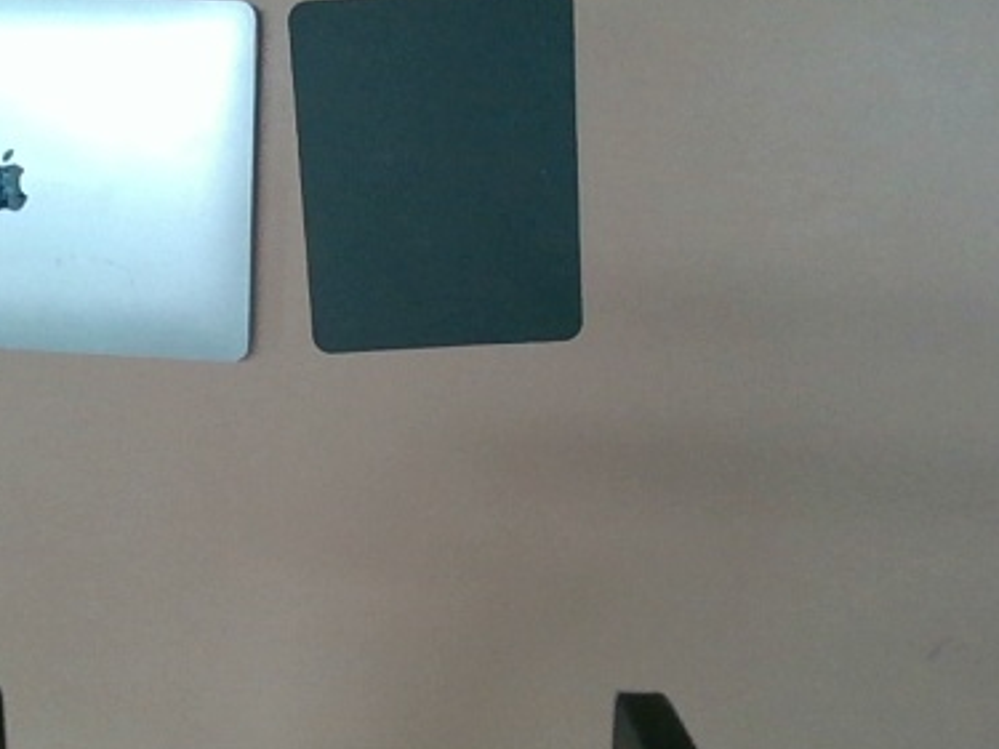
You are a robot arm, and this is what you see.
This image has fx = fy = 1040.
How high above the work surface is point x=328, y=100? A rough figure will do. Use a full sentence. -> Point x=328, y=100 is 0 cm above the work surface.
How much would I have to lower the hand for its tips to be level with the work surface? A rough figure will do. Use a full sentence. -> The fingertips are 48 cm off the work surface.
